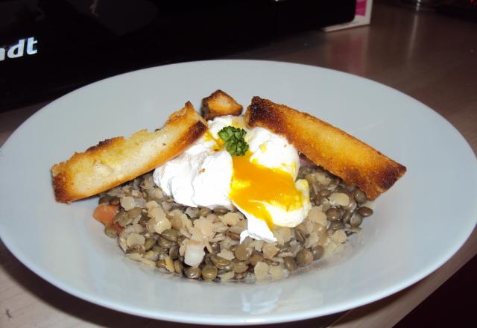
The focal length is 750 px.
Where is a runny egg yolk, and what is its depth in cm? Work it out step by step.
Position in the image: (262, 188)
Opposite edges: (232, 173), (299, 207)
Size in the image = √((299 - 232)² + (207 - 173)²) = 75 px
Actual size ≈ 4.3 cm
Distance from the camera = focal length · actual size / size in the image = 750 · 4.3 / 75 = 43.0 cm
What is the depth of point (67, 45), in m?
0.53
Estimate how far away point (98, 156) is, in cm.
41.9
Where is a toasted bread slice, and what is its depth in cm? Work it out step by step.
Position in the image: (327, 146)
Opposite edges: (251, 104), (394, 182)
Size in the image = √((394 - 251)² + (182 - 104)²) = 163 px
Actual size ≈ 9.6 cm
Distance from the camera = focal length · actual size / size in the image = 750 · 9.6 / 163 = 44.2 cm
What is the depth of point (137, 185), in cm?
46.0
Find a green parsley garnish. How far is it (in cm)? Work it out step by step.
Position in the image: (234, 140)
Opposite edges: (225, 127), (244, 154)
Size in the image = √((244 - 225)² + (154 - 127)²) = 33 px
Actual size ≈ 1.9 cm
Distance from the camera = focal length · actual size / size in the image = 750 · 1.9 / 33 = 43.2 cm
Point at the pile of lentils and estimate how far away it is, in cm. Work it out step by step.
Position in the image: (222, 230)
Opposite edges: (106, 232), (358, 228)
Size in the image = √((358 - 106)² + (232 - 228)²) = 252 px
Actual size ≈ 14.3 cm
Distance from the camera = focal length · actual size / size in the image = 750 · 14.3 / 252 = 42.6 cm
